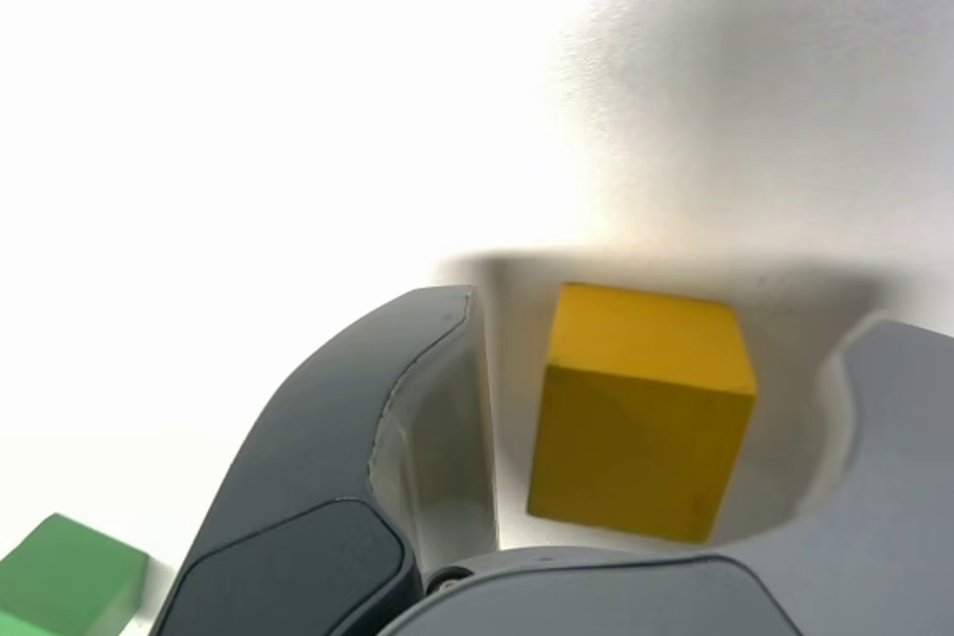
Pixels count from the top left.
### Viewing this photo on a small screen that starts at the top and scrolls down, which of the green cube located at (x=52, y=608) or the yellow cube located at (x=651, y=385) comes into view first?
the yellow cube

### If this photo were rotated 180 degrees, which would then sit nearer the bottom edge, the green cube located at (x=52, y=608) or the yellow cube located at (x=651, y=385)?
the yellow cube

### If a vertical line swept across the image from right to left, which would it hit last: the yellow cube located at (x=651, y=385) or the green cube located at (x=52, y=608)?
the green cube

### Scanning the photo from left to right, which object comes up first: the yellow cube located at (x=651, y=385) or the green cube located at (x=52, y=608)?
the green cube

